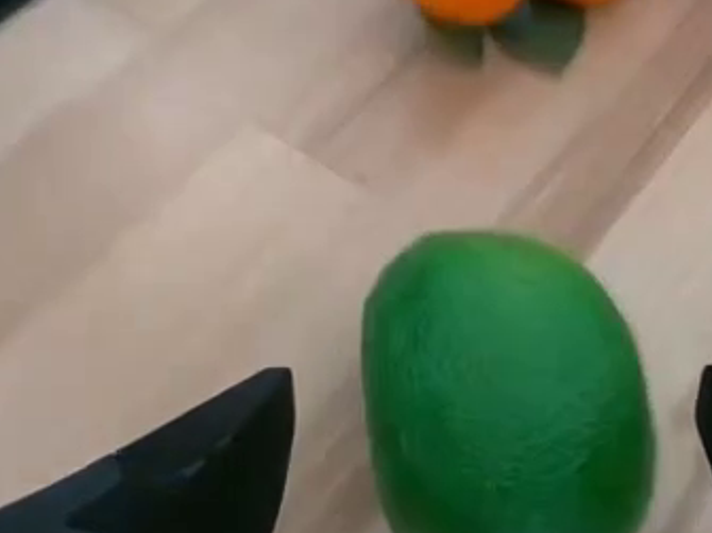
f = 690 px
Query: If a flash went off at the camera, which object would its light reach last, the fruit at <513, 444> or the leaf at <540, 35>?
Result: the leaf
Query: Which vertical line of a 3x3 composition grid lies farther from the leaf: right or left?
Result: left
